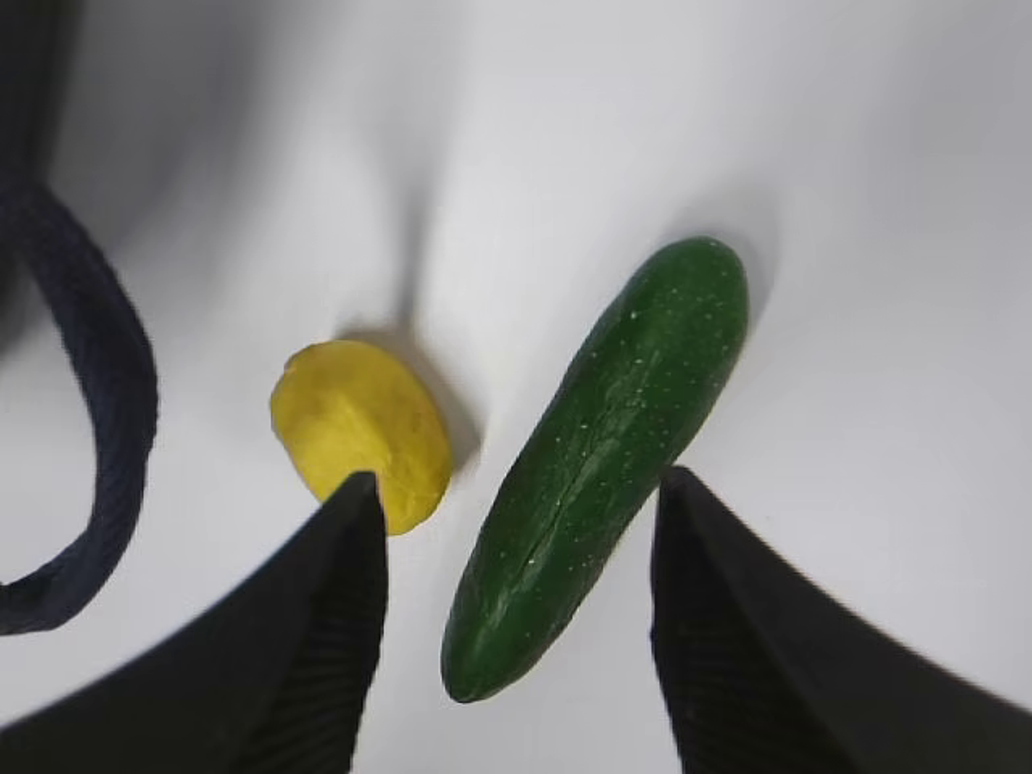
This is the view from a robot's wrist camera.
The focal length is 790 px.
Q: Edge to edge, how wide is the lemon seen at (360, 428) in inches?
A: 1.9
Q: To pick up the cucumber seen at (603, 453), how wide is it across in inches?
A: 1.6
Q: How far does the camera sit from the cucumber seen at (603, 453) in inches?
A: 9.1
